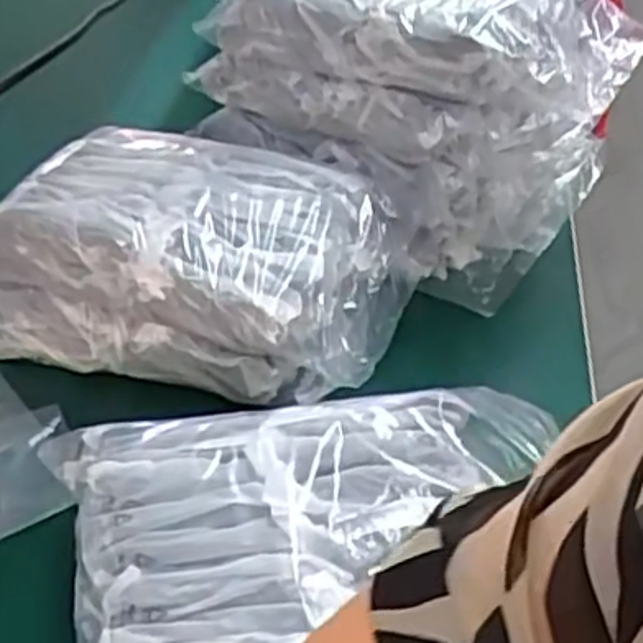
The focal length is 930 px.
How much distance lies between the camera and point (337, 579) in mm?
532

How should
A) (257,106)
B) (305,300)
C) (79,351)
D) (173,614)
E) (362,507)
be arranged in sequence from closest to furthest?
(173,614), (362,507), (305,300), (79,351), (257,106)

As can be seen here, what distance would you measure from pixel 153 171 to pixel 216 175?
0.165 feet

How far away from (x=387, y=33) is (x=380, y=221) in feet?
0.484

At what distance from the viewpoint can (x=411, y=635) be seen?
36.5 cm

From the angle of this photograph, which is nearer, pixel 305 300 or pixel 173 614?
pixel 173 614

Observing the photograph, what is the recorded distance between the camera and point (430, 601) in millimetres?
363

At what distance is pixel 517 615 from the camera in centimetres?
34.1

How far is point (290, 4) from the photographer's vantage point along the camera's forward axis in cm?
77.6

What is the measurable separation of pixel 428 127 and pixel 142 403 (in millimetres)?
313

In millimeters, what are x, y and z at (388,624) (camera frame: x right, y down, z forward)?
(27, 118, 372)

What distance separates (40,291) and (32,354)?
5.8 centimetres

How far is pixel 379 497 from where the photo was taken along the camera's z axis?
0.576m

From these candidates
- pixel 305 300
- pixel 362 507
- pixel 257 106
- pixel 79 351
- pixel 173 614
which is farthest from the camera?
pixel 257 106

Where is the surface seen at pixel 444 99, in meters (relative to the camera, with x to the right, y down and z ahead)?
(0.096, -0.173, 0.711)

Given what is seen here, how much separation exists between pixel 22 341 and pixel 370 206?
0.968ft

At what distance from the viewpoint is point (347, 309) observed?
2.298 feet

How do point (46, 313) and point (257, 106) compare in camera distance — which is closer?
point (46, 313)

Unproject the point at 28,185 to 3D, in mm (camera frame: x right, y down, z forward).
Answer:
(-222, -104, 706)

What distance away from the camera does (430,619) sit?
361 mm

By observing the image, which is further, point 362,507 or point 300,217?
point 300,217

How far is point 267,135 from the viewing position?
84.3cm

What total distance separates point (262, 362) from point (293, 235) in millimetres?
96
